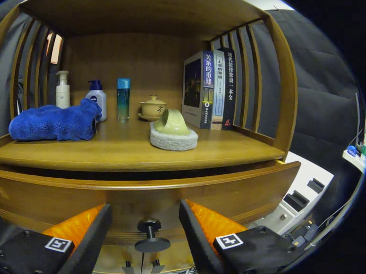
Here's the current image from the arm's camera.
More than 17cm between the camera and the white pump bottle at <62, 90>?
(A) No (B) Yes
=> B
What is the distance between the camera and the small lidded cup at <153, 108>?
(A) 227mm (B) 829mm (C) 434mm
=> C
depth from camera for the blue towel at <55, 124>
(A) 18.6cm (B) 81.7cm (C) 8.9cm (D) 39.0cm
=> A
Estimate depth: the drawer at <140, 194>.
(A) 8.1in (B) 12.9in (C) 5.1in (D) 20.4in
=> C
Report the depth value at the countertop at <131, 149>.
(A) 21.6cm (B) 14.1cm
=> A
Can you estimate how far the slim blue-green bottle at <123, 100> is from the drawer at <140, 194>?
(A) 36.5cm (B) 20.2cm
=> A
